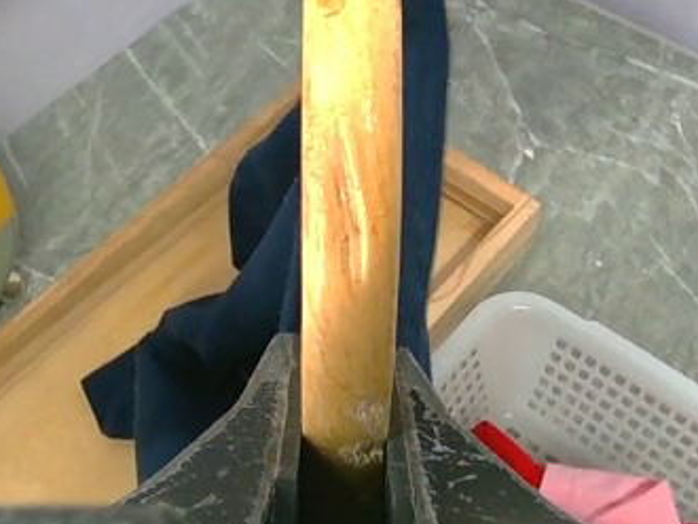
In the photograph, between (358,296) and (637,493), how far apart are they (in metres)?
0.419

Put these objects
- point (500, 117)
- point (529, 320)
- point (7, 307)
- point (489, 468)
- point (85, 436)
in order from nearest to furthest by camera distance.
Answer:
point (489, 468), point (529, 320), point (85, 436), point (7, 307), point (500, 117)

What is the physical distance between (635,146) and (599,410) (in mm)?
289

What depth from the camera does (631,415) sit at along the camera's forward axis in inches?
20.29

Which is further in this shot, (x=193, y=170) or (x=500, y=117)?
(x=500, y=117)

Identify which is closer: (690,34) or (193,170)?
(193,170)

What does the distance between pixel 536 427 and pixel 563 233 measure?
0.584 feet

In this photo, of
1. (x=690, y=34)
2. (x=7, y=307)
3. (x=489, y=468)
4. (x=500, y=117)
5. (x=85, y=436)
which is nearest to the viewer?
(x=489, y=468)

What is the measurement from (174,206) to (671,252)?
1.305 ft

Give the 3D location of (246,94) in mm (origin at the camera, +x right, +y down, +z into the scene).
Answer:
(-96, -157, 776)

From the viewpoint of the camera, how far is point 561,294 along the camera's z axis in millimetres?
646

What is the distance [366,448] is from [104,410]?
0.532 metres

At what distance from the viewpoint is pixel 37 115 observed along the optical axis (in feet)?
2.542

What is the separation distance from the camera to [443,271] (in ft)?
2.144

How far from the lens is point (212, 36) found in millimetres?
818

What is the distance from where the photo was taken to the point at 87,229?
0.700 metres

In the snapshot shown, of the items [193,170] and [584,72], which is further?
[584,72]

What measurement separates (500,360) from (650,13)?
1.562 ft

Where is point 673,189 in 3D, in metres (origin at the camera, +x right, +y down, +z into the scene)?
(0.275, -0.062, 0.695)

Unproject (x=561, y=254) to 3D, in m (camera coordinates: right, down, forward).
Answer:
(0.171, -0.006, 0.665)

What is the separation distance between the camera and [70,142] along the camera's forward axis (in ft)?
2.467

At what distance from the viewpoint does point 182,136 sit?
75.1cm

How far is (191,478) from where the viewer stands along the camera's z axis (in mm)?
88
